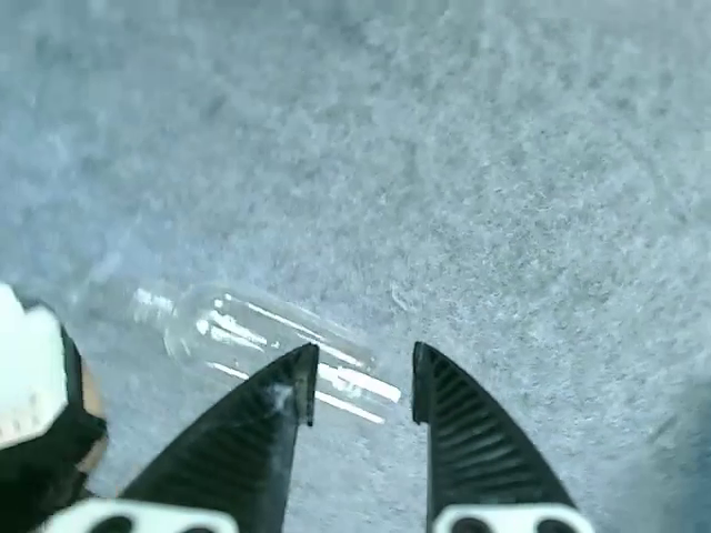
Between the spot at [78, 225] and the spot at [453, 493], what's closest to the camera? spot at [453, 493]
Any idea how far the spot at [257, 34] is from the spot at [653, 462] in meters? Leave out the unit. 0.288
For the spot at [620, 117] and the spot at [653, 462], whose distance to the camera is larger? spot at [653, 462]
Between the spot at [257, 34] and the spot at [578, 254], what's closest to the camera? spot at [257, 34]
